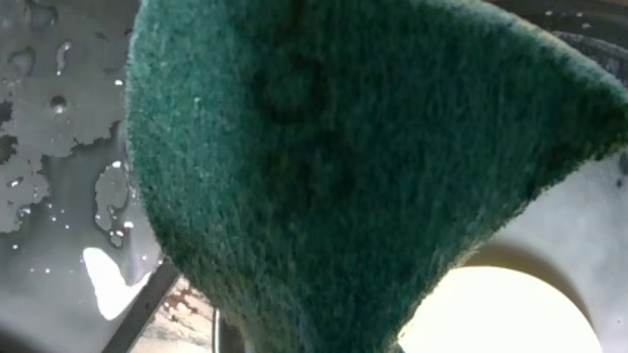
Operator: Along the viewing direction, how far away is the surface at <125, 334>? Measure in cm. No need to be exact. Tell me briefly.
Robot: Looking through the camera, the surface at <125, 334> is about 26 centimetres away.
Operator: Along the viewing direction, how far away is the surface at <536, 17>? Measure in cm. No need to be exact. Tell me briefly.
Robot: Looking through the camera, the surface at <536, 17> is about 26 centimetres away.
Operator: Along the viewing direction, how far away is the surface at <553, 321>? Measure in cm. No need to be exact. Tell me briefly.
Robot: Looking through the camera, the surface at <553, 321> is about 28 centimetres away.
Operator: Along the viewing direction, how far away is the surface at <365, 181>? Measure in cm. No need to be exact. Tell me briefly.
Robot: Looking through the camera, the surface at <365, 181> is about 6 centimetres away.
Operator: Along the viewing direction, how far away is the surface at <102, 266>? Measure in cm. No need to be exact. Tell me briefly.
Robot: Looking through the camera, the surface at <102, 266> is about 25 centimetres away.
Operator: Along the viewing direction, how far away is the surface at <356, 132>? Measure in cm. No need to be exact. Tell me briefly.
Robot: Looking through the camera, the surface at <356, 132> is about 6 centimetres away.
